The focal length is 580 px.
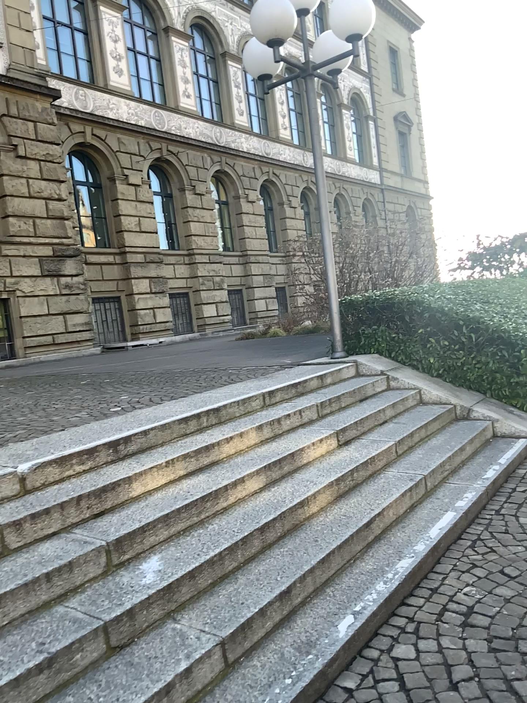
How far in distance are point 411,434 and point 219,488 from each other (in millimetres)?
2036

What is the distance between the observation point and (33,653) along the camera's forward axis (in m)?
2.11

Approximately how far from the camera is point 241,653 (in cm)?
244

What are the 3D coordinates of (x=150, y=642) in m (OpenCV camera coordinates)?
(-0.45, 1.20, 2.35)

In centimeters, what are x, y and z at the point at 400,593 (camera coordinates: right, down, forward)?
(70, 126, 295)

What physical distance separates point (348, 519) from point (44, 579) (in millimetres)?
1747

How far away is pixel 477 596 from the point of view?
292 centimetres

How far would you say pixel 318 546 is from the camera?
10.3 feet

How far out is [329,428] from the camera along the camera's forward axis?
4.68 m

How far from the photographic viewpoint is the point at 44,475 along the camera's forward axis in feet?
10.6

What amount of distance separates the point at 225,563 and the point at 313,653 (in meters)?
0.69

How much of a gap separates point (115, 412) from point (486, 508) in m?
2.85

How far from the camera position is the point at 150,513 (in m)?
3.06

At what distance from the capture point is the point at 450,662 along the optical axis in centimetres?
243

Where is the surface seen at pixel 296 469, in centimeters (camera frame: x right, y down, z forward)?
(23, 86, 400)

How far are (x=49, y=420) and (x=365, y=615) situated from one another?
296cm

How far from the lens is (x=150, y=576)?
2629 mm

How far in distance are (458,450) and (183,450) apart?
2.33 metres
